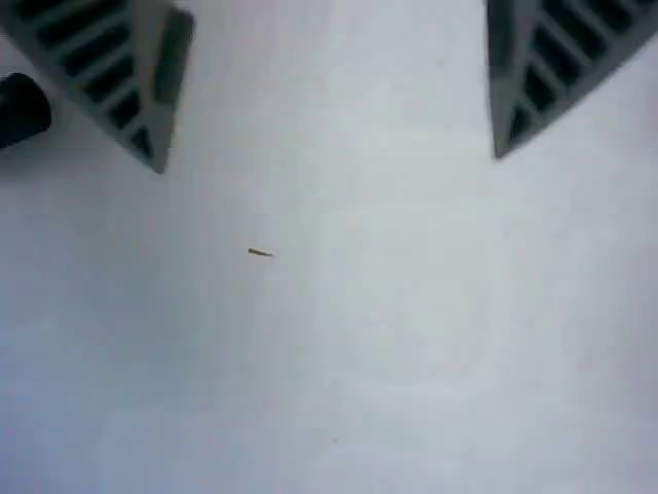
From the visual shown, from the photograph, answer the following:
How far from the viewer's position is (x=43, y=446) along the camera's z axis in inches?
8.98

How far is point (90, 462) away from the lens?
23.2 centimetres

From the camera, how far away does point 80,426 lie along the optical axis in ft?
0.767

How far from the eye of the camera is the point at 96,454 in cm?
23.3
